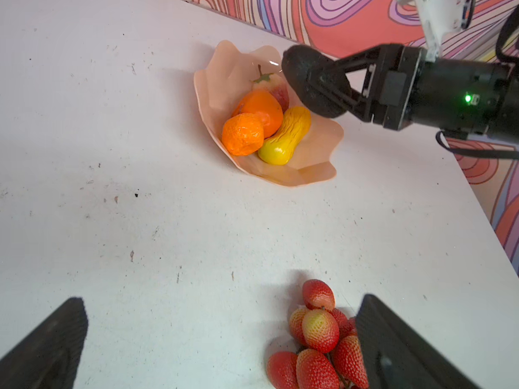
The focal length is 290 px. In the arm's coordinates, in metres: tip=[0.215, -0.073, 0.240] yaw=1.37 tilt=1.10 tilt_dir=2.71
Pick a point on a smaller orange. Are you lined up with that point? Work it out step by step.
Smaller orange: at (241, 137)
Where the gripper would land if lowered straight down: (114, 344)
Error right in the image ≈ 0.114 m
Error up in the image ≈ 0.213 m
Image right, in the arm's axes = (cos(yaw), sin(yaw)) = (cos(1.37), sin(1.37)) = (0.199, 0.980)
Image up, in the arm's axes = (-sin(yaw), cos(yaw)) = (-0.980, 0.199)
Move = error right * image right + error up * image up = 0.114 * (0.199, 0.980) + 0.213 * (-0.980, 0.199) = (-0.186, 0.154) m
Target = tip + move = (0.215, -0.073) + (-0.186, 0.154) = (0.029, 0.081) m
Length of the move = sqrt((-0.186)^2 + 0.154^2) = 0.241 m
Lined up (within 0.02 m)? 0.241 >= 0.02, so no
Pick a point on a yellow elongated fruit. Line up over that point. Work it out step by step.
Yellow elongated fruit: at (275, 153)
Where the gripper would land if lowered straight down: (114, 344)
Error right in the image ≈ 0.182 m
Error up in the image ≈ 0.221 m
Image right, in the arm's axes = (cos(yaw), sin(yaw)) = (cos(1.37), sin(1.37)) = (0.199, 0.980)
Image up, in the arm's axes = (-sin(yaw), cos(yaw)) = (-0.980, 0.199)
Move = error right * image right + error up * image up = 0.182 * (0.199, 0.980) + 0.221 * (-0.980, 0.199) = (-0.180, 0.222) m
Target = tip + move = (0.215, -0.073) + (-0.180, 0.222) = (0.035, 0.149) m
Length of the move = sqrt((-0.180)^2 + 0.222^2) = 0.286 m
Lined up before the move (within 0.02 m)? 0.286 >= 0.02, so no
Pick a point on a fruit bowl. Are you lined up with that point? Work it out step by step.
Fruit bowl: at (224, 80)
Where the gripper would land if lowered straight down: (114, 344)
Error right in the image ≈ 0.107 m
Error up in the image ≈ 0.338 m
Image right, in the arm's axes = (cos(yaw), sin(yaw)) = (cos(1.37), sin(1.37)) = (0.199, 0.980)
Image up, in the arm's axes = (-sin(yaw), cos(yaw)) = (-0.980, 0.199)
Move = error right * image right + error up * image up = 0.107 * (0.199, 0.980) + 0.338 * (-0.980, 0.199) = (-0.310, 0.172) m
Target = tip + move = (0.215, -0.073) + (-0.310, 0.172) = (-0.095, 0.099) m
Length of the move = sqrt((-0.310)^2 + 0.172^2) = 0.355 m
Lined up (within 0.02 m)? 0.355 >= 0.02, so no
